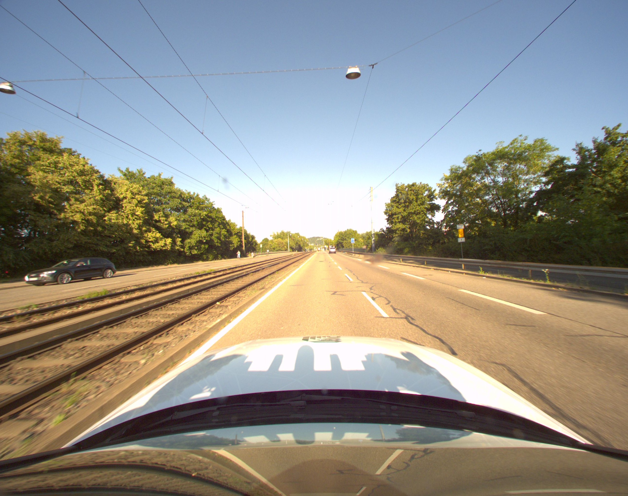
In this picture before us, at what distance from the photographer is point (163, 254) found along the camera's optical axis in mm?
31819

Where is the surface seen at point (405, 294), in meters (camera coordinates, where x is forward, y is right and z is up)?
(7.47, 2.77, -1.51)

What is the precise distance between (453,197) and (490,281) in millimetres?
16126

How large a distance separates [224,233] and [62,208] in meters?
25.4

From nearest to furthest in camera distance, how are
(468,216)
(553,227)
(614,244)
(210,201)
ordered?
(614,244), (553,227), (468,216), (210,201)

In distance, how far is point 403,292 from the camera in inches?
307

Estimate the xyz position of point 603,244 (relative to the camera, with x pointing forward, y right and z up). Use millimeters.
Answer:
(11267, 13661, 76)

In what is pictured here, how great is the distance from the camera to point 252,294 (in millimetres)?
7249

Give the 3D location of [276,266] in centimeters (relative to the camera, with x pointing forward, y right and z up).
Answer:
(2127, -381, -176)

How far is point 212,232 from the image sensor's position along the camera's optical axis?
42.9 meters

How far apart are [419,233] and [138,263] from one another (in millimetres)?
33102

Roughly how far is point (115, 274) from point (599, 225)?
30.2m

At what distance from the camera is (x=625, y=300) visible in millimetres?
6145

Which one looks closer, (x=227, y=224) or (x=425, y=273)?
(x=425, y=273)

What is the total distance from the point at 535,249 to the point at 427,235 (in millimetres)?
11437

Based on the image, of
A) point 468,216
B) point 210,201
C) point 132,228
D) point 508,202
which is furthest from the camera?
point 210,201

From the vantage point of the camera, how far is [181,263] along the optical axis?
35237 mm

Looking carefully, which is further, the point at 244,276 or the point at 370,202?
the point at 370,202

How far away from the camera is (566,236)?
11.9 metres

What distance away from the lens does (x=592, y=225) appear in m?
11.5

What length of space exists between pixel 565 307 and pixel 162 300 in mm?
11006

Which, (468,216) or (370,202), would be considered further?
(370,202)

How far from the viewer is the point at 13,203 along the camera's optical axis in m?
17.6
